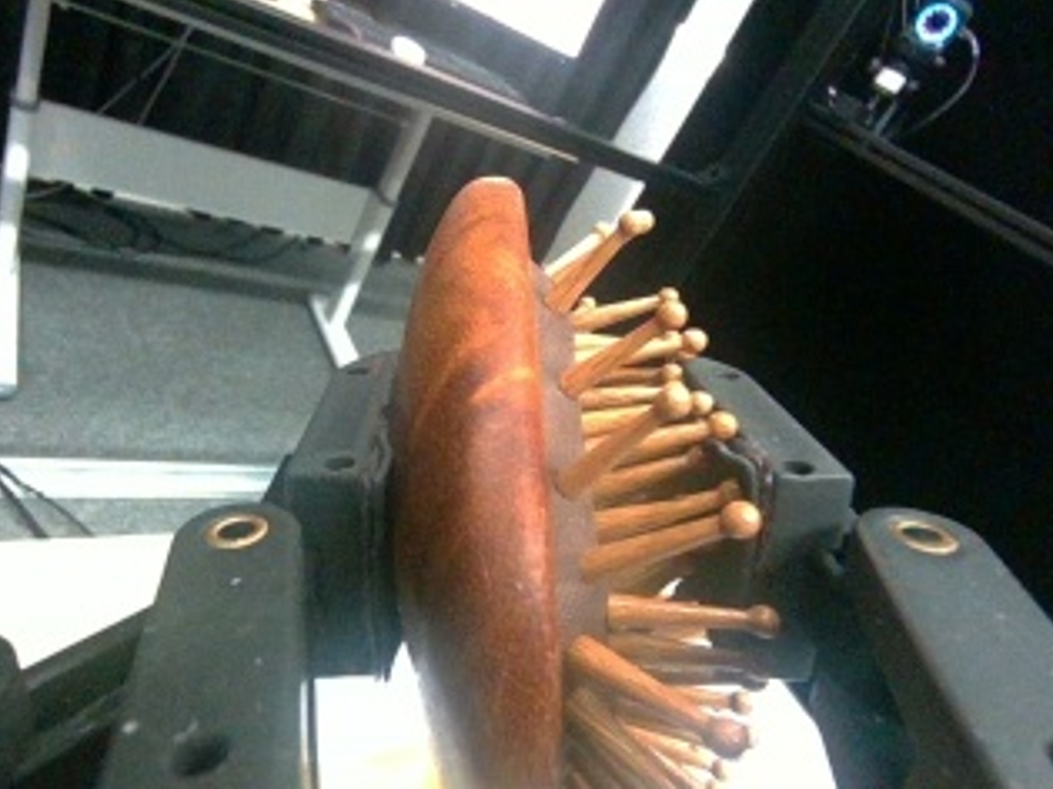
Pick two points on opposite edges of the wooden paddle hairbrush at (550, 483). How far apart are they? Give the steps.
True size ≈ 3.9 cm
Opposite edges: (392, 487), (703, 480)
Size in the image = √((703 − 392)² + (487 − 480)²) = 311 px
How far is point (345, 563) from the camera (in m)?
0.08
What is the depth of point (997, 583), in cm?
6.4
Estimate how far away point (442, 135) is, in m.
2.10
